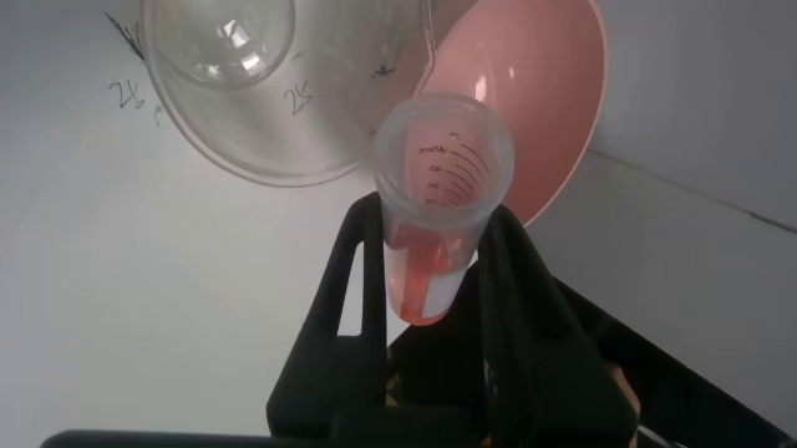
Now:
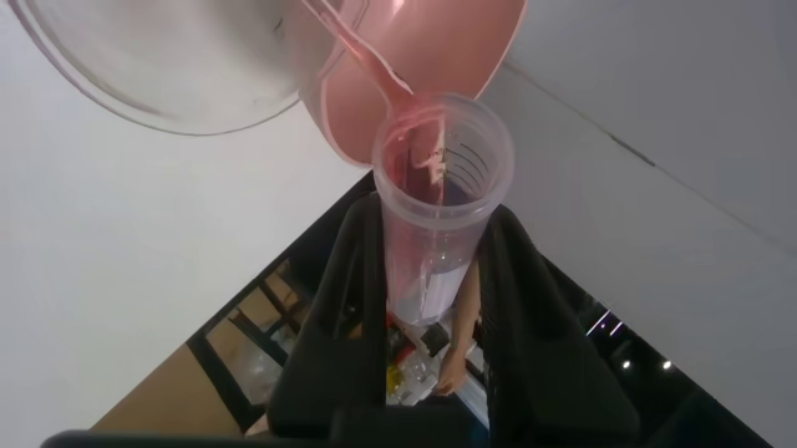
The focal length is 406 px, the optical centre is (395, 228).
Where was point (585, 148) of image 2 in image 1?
[718, 231]
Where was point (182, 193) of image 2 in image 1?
[290, 283]
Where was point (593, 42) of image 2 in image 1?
[696, 115]
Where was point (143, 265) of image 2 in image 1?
[253, 353]
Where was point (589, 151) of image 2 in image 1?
[724, 234]
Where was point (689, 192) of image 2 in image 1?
out of view
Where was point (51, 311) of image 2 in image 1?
[175, 391]
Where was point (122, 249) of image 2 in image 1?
[237, 334]
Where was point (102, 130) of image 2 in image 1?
[230, 223]
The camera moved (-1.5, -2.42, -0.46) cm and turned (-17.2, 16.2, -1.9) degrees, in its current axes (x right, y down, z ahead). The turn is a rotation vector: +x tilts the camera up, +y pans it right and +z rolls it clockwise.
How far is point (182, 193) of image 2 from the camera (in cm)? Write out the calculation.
In image 1: (290, 283)
Lens distortion: small
Corrected for the turn = (290, 283) rotated by (17.2, -16.2, 1.9) degrees = (152, 152)
Shift in y = 152 - 193 = -41 px
Pixels from centre = 152 - 228 = -76 px
Depth = (focal length * move down - pixels from centre * move ahead) / shift = (406 * (-2.42) - (-76) * (-0.46)) / (-41) = (-982.52 - 34.96) / (-41) = -1017.48 / (-41) = 24.8 cm
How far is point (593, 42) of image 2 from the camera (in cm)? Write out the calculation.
In image 1: (696, 115)
Lens distortion: small
Corrected for the turn = (696, 115) rotated by (17.2, -16.2, 1.9) degrees = (575, 7)
Shift in y = 7 - 42 = -35 px
Pixels from centre = 7 - 228 = -221 px
Depth = (focal length * move down - pixels from centre * move ahead) / shift = (406 * (-2.42) - (-221) * (-0.46)) / (-35) = (-982.52 - 101.66) / (-35) = -1084.18 / (-35) = 31.0 cm
